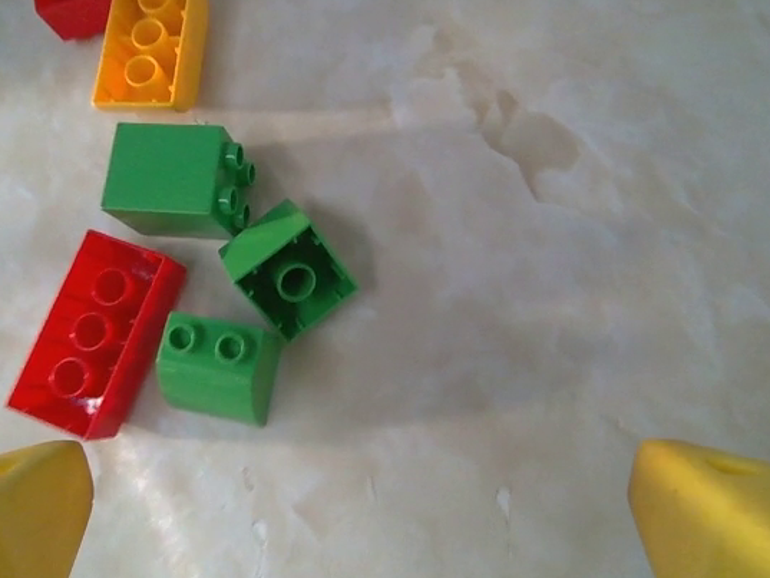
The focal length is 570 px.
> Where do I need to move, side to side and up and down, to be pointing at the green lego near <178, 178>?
left by 60 mm, up by 15 mm
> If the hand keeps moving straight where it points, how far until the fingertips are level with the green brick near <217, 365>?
approximately 72 mm
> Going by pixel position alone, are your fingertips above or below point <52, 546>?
above
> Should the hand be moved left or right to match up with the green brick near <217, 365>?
left
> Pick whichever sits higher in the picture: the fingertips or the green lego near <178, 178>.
the green lego near <178, 178>
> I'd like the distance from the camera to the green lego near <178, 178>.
approximately 186 mm
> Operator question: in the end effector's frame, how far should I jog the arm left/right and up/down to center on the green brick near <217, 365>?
left by 43 mm, down by 32 mm
